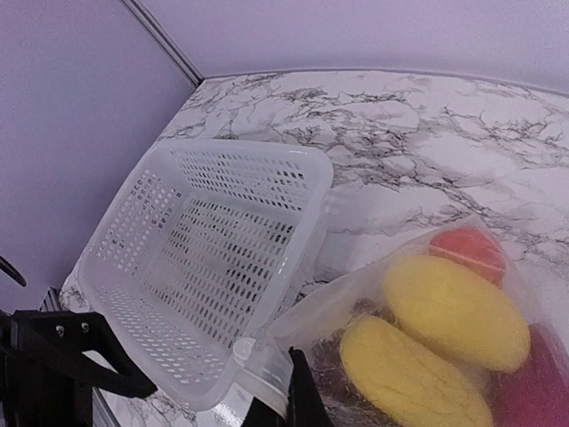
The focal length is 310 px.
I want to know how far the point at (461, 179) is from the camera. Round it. That's 0.31 meters.
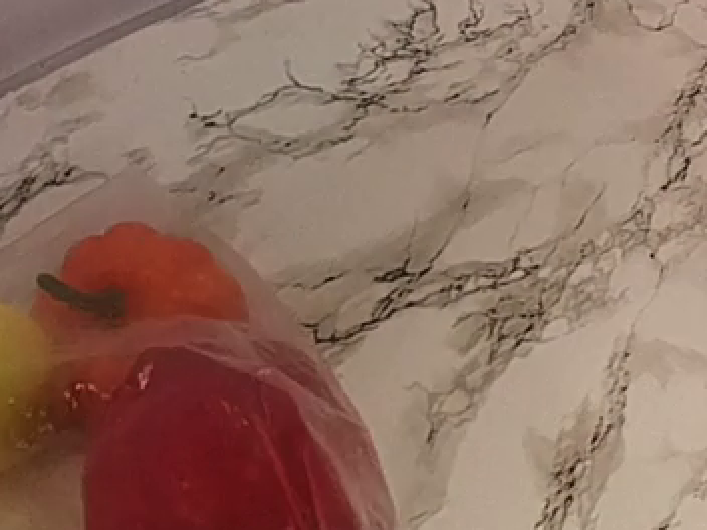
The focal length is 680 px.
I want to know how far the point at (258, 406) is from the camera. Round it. That's 0.14 meters.
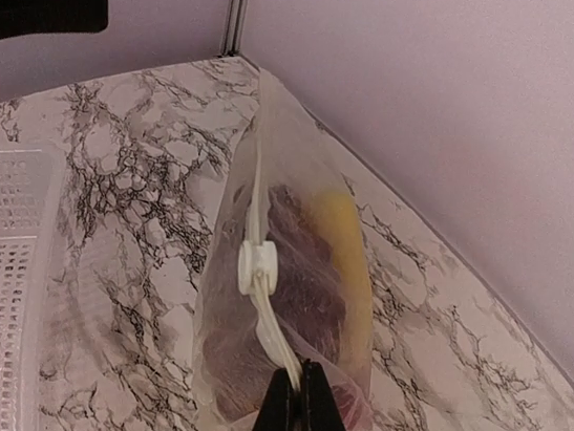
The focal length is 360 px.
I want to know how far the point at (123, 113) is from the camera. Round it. That's 0.51 meters.
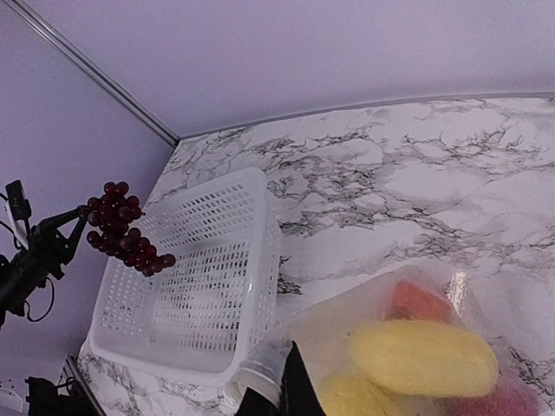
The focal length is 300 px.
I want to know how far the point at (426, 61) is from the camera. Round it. That's 0.36 meters.
